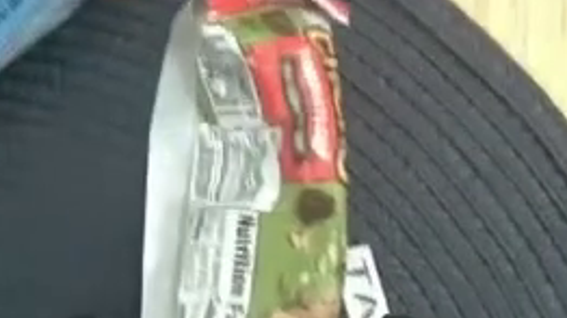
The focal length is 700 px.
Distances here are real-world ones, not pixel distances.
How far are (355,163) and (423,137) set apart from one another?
0.61 inches

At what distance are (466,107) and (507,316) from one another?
0.153 ft

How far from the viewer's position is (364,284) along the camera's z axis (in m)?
0.156

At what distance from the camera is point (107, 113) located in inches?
5.97

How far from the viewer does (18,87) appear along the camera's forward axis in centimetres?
15.0

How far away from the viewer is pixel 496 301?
15.9 centimetres

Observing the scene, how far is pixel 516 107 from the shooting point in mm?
163

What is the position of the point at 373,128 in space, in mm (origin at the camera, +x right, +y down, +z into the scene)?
(19, -6, 159)

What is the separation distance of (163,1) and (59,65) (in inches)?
1.06

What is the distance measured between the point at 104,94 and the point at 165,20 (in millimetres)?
21

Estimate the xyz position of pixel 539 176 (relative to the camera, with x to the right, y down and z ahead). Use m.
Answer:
(0.055, 0.004, 0.163)

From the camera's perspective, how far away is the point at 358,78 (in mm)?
159

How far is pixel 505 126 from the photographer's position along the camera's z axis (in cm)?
16.3

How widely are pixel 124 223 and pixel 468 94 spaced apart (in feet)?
0.263

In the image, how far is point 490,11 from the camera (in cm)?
16.5

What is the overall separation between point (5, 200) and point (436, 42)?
0.101m

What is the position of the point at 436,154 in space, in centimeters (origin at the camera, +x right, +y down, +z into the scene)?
(3.2, -0.1, 16.0)

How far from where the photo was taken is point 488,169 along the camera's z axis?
162 millimetres
